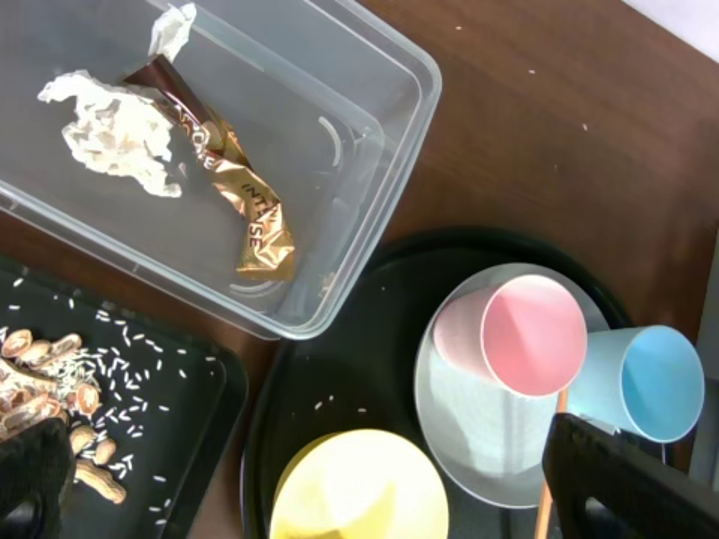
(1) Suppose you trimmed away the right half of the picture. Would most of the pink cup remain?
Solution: No
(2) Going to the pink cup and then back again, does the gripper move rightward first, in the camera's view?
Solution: Yes
